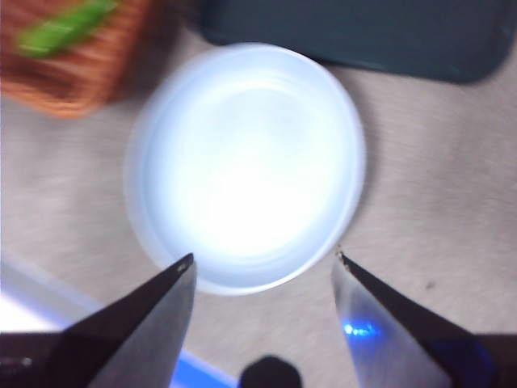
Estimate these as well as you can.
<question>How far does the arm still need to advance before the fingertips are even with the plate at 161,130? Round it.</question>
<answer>That'd be 0.24 meters.</answer>
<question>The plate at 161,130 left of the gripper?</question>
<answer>Yep.</answer>
